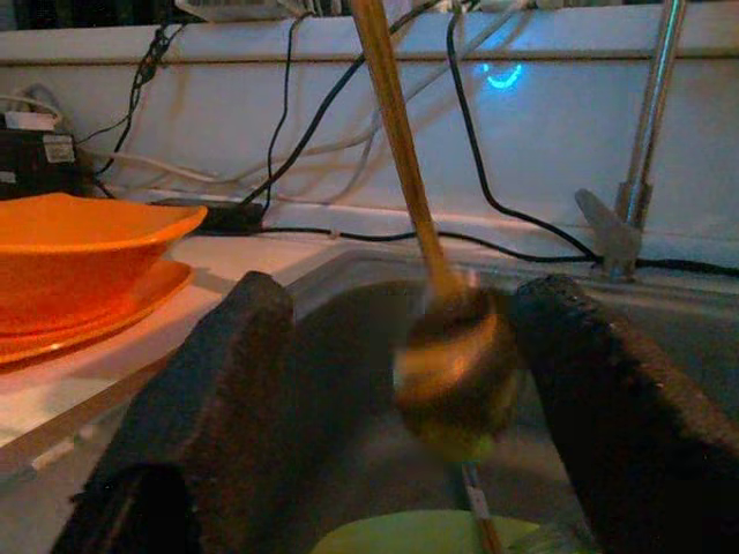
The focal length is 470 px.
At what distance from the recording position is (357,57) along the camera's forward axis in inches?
18.84

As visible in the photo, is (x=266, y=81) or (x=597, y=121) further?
(x=266, y=81)

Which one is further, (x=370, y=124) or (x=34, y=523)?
(x=370, y=124)

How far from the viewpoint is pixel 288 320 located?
99 millimetres

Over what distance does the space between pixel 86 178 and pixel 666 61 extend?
27.49 inches

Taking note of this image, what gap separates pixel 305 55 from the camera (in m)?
0.496

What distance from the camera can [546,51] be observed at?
42.8cm

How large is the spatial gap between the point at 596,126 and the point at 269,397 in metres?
0.453

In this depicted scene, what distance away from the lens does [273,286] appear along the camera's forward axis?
9.7cm

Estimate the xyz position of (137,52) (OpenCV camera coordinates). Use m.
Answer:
(-0.286, -0.267, 0.571)

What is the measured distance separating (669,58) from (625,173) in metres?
0.104

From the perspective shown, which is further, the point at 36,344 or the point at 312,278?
the point at 312,278

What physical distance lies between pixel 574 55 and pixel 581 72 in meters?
0.016

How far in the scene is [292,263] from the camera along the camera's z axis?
1.463ft

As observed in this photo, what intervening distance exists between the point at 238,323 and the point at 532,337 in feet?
0.187

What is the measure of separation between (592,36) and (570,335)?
430 millimetres

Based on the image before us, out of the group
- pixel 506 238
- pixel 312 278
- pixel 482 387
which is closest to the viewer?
pixel 482 387

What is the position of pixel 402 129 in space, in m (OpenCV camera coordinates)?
(0.007, -0.030, 0.100)

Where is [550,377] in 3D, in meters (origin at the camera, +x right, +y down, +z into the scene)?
(0.033, 0.020, 0.084)

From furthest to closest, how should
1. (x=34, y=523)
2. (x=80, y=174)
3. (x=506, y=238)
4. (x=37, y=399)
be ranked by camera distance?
(x=80, y=174) → (x=506, y=238) → (x=37, y=399) → (x=34, y=523)

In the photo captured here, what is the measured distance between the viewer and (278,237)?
1.758ft

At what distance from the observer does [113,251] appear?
23.6 cm

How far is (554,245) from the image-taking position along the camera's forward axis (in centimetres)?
46.6
